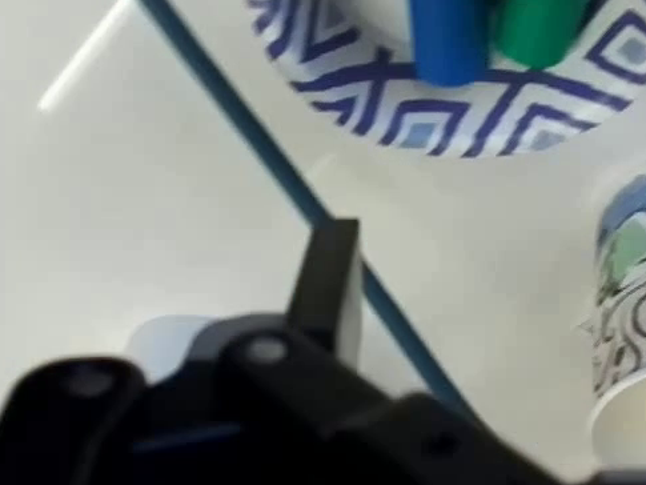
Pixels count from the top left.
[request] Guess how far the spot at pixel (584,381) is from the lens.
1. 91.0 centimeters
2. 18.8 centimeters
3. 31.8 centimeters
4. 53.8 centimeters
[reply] 4
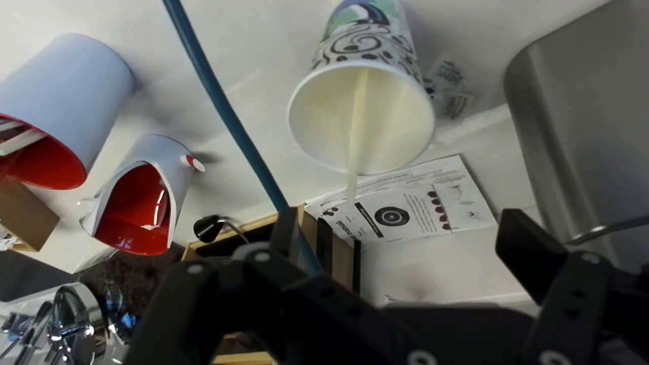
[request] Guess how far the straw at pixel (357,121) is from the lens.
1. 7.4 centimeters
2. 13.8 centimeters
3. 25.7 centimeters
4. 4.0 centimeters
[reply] 3
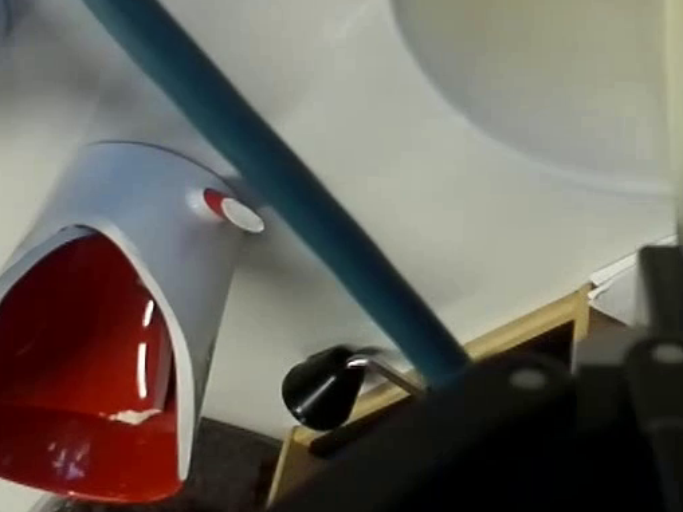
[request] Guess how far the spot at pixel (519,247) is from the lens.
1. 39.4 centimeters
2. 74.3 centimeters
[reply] 1
